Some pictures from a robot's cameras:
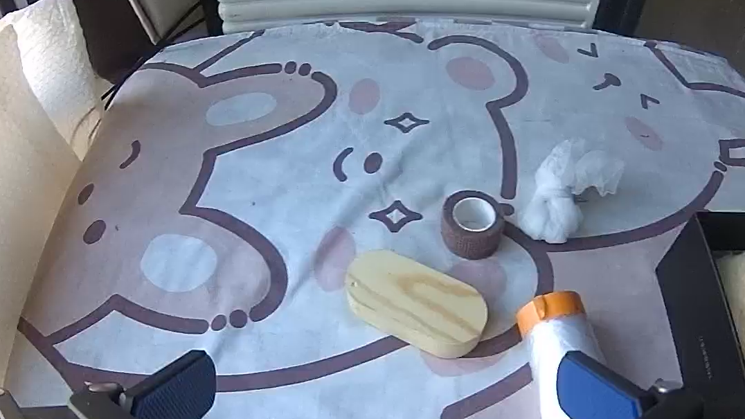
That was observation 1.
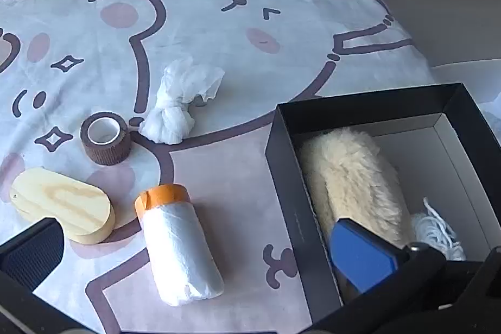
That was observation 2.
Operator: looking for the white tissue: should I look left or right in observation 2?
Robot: Left.
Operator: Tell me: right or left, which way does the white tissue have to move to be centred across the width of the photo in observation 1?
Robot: Left.
